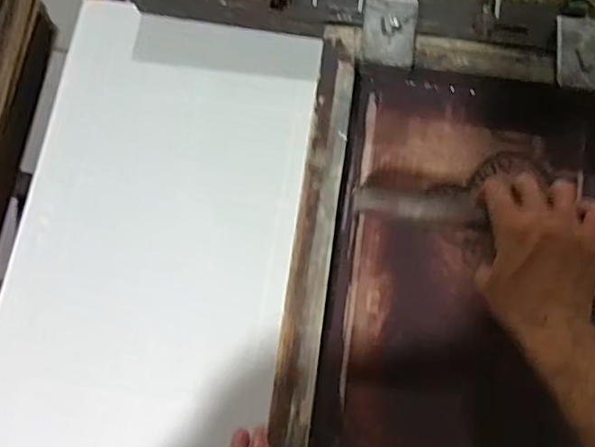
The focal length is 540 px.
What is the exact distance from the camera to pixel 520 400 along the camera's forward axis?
18.16 inches

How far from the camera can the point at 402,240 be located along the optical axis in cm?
52.7

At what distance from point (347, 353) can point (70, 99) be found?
1.254 feet

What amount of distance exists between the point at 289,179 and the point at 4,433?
1.150 ft

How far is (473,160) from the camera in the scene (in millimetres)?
534

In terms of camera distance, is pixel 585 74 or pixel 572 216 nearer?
pixel 572 216

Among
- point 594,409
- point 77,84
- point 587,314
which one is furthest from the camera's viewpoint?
point 77,84

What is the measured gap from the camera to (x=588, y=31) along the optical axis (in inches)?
19.87

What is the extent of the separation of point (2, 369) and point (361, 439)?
0.339 metres

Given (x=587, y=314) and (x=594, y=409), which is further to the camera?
(x=587, y=314)

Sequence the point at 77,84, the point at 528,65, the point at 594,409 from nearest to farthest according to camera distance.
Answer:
the point at 594,409 → the point at 528,65 → the point at 77,84

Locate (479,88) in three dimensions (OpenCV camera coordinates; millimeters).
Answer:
(186, -137, 533)

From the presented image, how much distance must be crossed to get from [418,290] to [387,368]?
79 mm

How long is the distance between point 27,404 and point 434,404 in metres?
0.378

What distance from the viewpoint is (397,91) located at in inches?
21.80

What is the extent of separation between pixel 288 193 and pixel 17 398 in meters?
0.316

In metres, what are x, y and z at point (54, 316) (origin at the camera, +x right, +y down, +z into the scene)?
(-0.229, 0.089, 0.543)

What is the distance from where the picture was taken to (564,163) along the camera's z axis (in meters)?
0.527

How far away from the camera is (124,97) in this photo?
0.593 meters

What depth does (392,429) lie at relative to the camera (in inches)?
18.95

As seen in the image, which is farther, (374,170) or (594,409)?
(374,170)

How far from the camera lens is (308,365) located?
1.537 feet

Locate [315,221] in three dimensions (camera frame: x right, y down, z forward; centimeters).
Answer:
(1.8, -0.2, 50.0)
